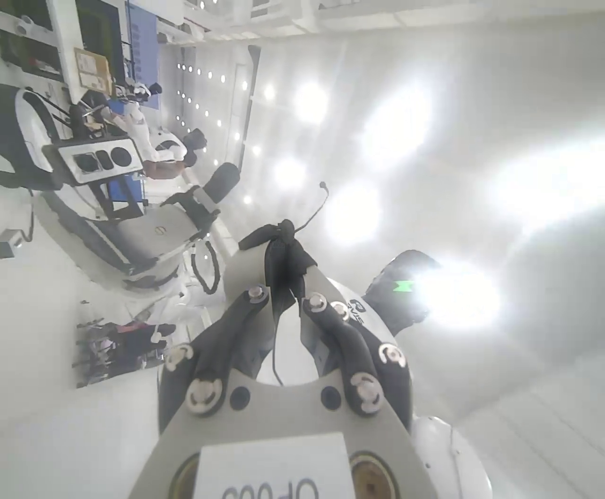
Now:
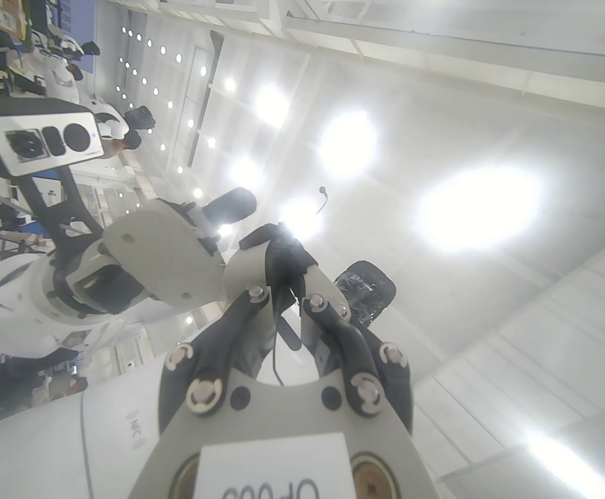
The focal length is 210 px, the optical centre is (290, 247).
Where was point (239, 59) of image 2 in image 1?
[276, 65]
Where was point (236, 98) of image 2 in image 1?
[276, 104]
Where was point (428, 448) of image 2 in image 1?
[525, 475]
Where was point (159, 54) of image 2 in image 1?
[207, 79]
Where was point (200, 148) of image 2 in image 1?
[247, 158]
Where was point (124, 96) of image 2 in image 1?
[182, 123]
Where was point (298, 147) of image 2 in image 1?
[339, 140]
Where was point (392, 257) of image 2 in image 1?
[459, 247]
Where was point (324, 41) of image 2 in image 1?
[361, 23]
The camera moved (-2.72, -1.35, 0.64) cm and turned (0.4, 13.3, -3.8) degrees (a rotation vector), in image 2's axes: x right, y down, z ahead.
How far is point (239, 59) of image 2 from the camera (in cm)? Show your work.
Match in image 1: (276, 65)
Lens distortion: small
Corrected for the turn = (276, 65) rotated by (-0.4, -13.3, 3.8) degrees = (238, 59)
Shift in x = 238 - 239 = -1 px, too small to triangulate
Estimated depth ≈ 487.8 cm
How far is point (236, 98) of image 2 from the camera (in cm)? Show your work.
Match in image 1: (276, 104)
Lens distortion: small
Corrected for the turn = (276, 104) rotated by (-0.4, -13.3, 3.8) degrees = (236, 98)
Shift in x = 236 - 236 = 0 px, too small to triangulate
Estimated depth ≈ 494.0 cm
